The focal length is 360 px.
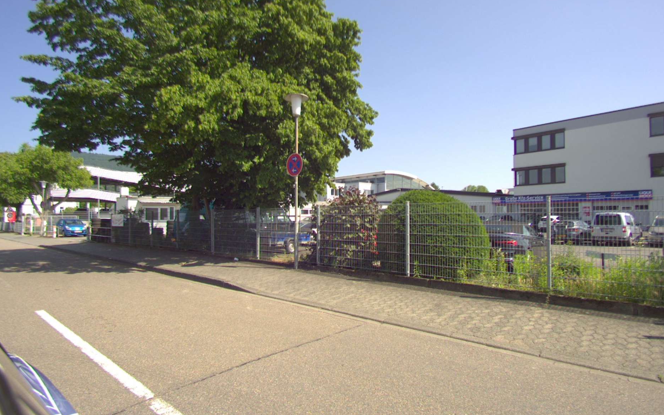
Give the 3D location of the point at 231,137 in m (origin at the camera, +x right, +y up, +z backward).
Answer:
(-3.11, 2.11, -10.98)

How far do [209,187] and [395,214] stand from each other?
8.66 m

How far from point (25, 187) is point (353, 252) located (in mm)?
45550

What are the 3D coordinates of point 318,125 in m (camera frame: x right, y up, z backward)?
(-0.37, 2.25, -10.02)

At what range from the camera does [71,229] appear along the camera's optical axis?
27570mm

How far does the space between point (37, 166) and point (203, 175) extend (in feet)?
124

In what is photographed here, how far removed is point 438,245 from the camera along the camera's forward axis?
24.0ft

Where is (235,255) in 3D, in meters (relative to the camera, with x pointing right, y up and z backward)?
(-2.87, -1.38, -10.47)

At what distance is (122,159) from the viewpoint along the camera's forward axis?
16033 millimetres

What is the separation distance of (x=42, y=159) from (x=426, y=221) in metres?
46.2

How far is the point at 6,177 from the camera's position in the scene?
121 feet

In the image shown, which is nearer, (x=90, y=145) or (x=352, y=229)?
(x=352, y=229)

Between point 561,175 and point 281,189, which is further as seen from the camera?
point 561,175

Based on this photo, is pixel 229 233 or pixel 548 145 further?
pixel 548 145

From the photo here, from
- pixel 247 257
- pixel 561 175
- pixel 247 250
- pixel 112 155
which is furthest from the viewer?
pixel 561 175

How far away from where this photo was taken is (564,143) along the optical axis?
36436mm

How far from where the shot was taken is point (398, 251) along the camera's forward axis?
25.3 feet

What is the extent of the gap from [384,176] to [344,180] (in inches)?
2515

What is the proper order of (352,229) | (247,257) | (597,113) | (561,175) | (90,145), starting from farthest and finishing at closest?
(561,175), (597,113), (90,145), (247,257), (352,229)

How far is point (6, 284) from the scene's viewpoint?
6.85 meters

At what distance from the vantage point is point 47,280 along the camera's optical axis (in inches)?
287

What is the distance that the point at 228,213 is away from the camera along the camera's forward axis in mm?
14069

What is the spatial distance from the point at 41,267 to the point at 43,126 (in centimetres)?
402
